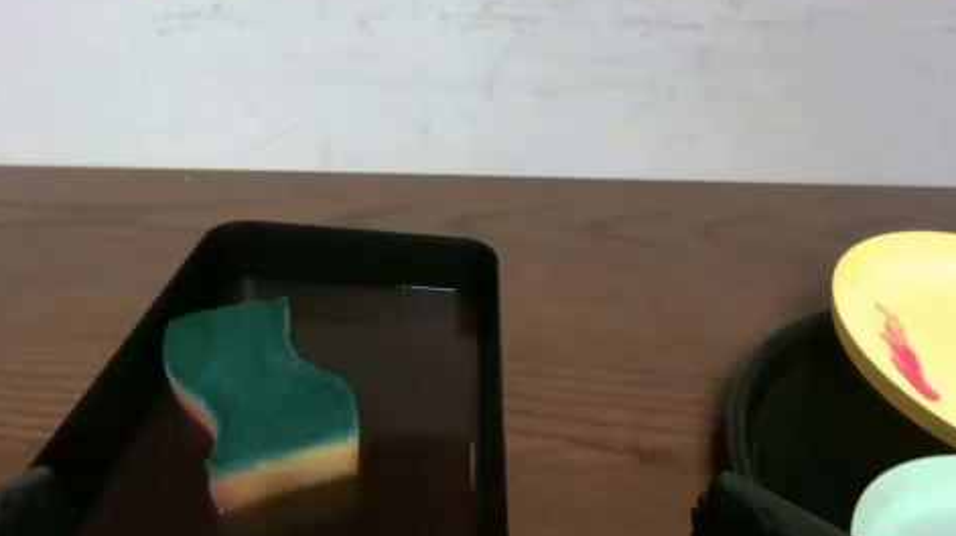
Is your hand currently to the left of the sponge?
No.

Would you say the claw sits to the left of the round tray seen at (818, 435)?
Yes.

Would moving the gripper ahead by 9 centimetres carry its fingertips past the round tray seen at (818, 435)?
No.

